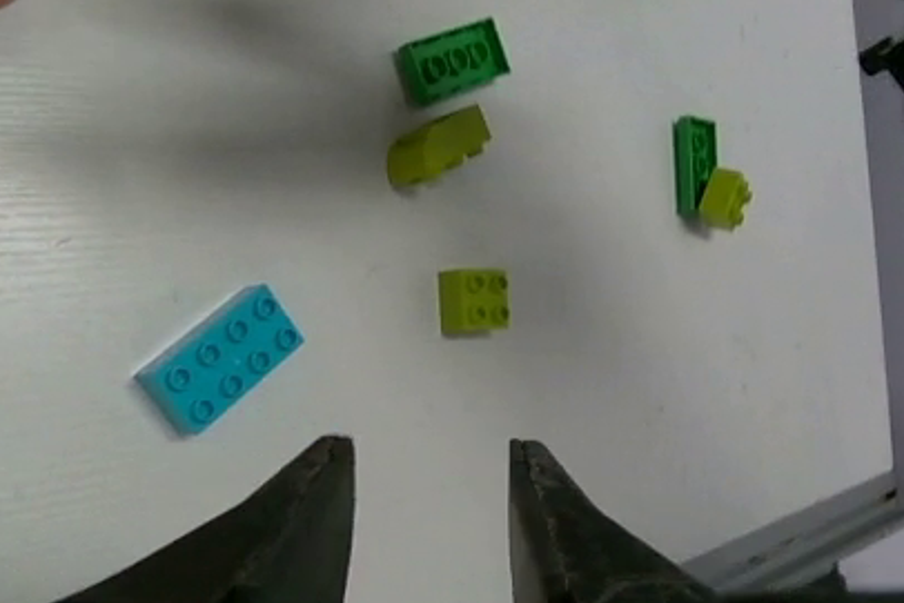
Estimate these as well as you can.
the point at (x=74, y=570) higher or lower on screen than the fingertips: lower
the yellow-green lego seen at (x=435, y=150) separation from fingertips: 29.7 cm
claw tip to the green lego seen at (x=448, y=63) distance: 34.8 cm
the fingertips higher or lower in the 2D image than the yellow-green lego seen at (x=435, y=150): lower
